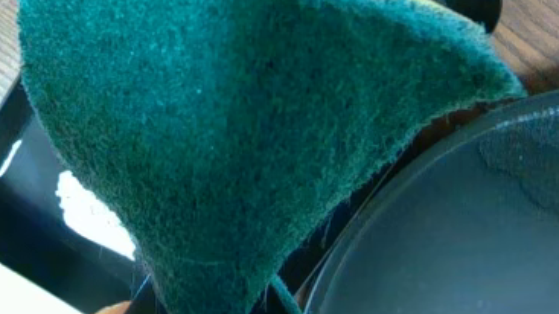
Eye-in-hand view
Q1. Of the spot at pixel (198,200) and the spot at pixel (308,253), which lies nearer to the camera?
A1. The spot at pixel (198,200)

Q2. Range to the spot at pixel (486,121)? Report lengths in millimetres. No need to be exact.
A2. 306 mm

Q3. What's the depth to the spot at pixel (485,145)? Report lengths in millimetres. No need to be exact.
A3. 319 mm

